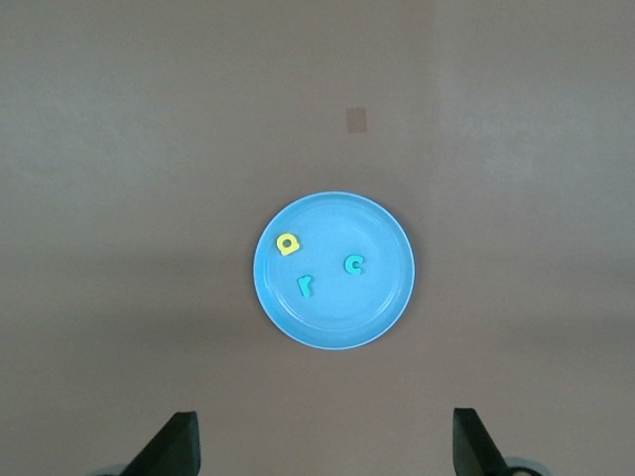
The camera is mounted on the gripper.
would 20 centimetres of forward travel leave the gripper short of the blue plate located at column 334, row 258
yes
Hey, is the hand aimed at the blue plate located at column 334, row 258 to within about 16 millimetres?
no
